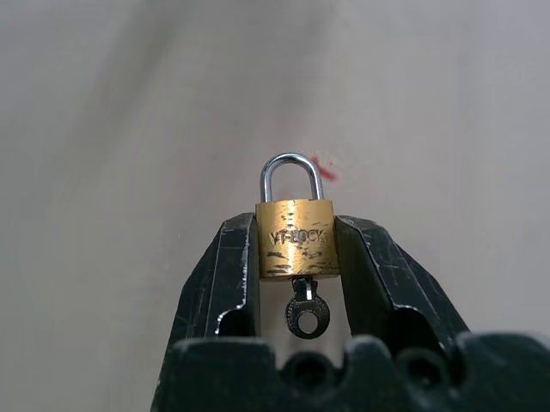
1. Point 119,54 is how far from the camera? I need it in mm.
~151 millimeters
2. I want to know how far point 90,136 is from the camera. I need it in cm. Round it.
~13 centimeters
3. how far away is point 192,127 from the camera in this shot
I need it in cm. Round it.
~14 centimeters
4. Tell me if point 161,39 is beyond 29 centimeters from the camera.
no
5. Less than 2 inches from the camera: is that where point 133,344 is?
no
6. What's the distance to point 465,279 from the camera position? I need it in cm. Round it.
~12 centimeters
